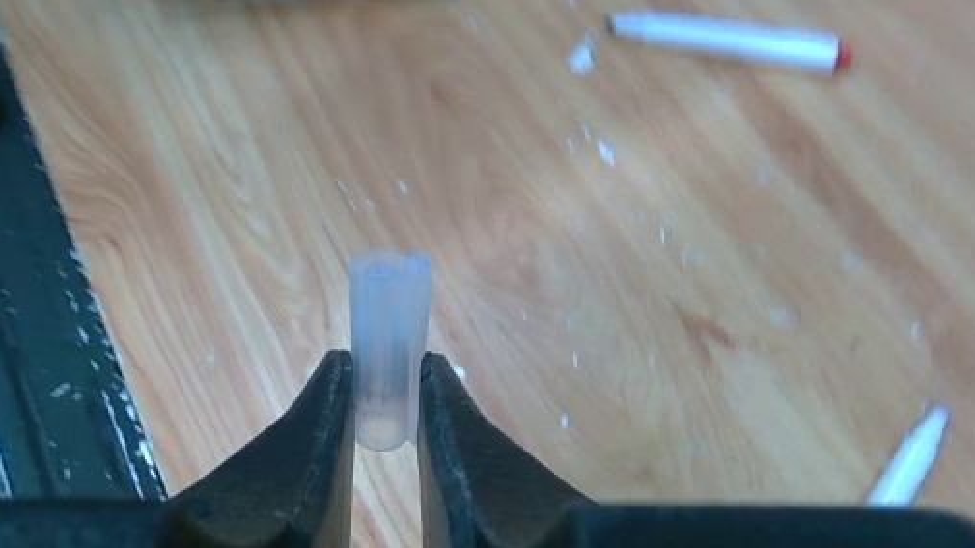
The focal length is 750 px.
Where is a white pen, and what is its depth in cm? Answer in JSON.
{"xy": [806, 51], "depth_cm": 26.2}
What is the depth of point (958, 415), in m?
0.228
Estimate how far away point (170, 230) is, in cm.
32.2
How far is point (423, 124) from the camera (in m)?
0.304
